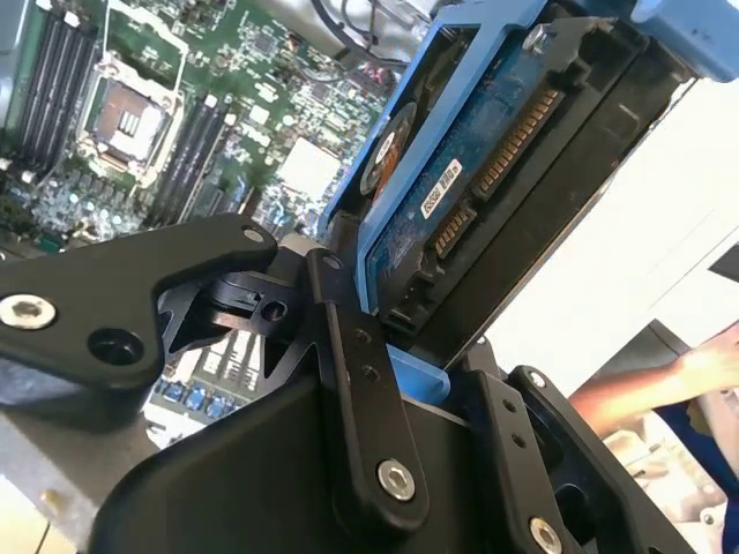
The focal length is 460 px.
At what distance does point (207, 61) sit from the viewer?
0.389 metres

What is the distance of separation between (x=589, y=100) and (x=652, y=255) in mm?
525

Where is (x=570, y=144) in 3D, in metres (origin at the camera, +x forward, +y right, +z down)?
(0.090, 0.040, -0.026)

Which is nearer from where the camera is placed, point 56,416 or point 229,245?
point 56,416

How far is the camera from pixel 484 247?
0.329 feet

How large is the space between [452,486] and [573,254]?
0.491m

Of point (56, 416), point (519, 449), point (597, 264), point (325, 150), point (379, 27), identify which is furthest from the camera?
point (597, 264)

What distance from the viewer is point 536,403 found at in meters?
0.112

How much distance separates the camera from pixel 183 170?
0.433 metres

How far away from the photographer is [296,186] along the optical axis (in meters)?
0.444

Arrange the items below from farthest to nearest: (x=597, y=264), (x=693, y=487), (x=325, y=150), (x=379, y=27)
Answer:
(x=693, y=487)
(x=597, y=264)
(x=325, y=150)
(x=379, y=27)

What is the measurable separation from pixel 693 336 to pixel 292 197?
2.323 feet

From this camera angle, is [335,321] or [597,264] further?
[597,264]

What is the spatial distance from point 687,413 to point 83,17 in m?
1.184

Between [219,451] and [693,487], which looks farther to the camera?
[693,487]

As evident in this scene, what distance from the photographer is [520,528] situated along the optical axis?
7.0 cm

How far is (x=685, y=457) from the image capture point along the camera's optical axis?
0.859 metres

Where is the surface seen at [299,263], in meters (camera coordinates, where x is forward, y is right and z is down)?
(0.118, -0.017, -0.003)

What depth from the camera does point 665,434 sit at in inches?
35.01

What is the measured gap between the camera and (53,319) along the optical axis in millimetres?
65

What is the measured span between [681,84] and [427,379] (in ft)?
0.255

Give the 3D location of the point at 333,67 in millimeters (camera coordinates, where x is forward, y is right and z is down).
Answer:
(395, -30, -180)
